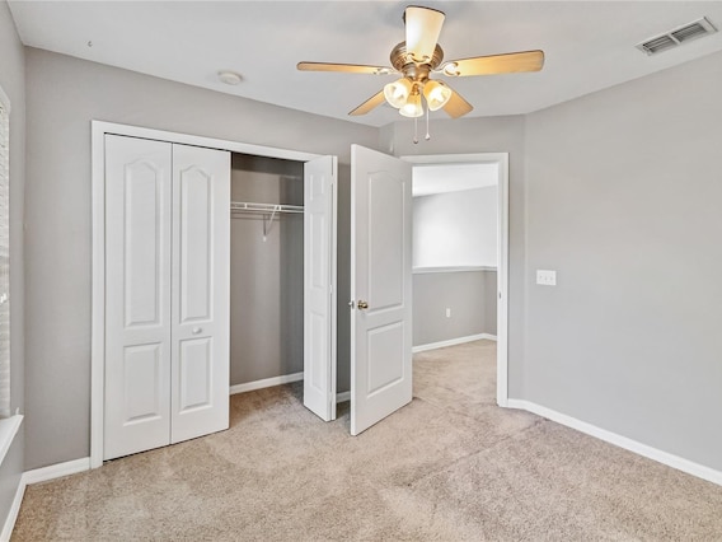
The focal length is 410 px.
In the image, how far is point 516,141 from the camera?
10.8 ft

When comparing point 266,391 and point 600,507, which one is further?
point 266,391

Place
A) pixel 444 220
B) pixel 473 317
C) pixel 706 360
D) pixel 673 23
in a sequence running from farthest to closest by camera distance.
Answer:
1. pixel 444 220
2. pixel 473 317
3. pixel 706 360
4. pixel 673 23

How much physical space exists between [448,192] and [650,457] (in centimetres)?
642

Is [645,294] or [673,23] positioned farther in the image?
[645,294]

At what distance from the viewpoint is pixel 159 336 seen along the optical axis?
8.90 feet

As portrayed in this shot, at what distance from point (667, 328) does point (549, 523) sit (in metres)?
1.42

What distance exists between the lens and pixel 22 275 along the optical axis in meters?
2.27

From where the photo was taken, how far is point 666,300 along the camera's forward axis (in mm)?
2473

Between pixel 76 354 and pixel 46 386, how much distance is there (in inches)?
8.4

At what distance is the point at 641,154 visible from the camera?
8.41 ft

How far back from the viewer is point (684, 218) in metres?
2.39

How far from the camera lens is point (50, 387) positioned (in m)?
2.40

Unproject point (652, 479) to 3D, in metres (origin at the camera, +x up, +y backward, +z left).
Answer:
(-1.20, -2.30, -1.68)

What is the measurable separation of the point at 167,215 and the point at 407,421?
2.23 metres

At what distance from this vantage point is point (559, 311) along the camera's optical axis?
308 cm

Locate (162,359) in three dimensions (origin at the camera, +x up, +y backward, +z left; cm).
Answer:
(-57, -273, 129)

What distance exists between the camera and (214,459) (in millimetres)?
2579

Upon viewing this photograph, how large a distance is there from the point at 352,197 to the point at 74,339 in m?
1.88

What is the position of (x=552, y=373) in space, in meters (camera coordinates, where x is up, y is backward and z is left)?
(-0.80, -3.14, -1.49)

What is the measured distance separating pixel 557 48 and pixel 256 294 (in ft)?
9.76

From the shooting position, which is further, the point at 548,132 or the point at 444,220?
the point at 444,220

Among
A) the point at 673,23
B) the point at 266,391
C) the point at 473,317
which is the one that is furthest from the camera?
the point at 473,317
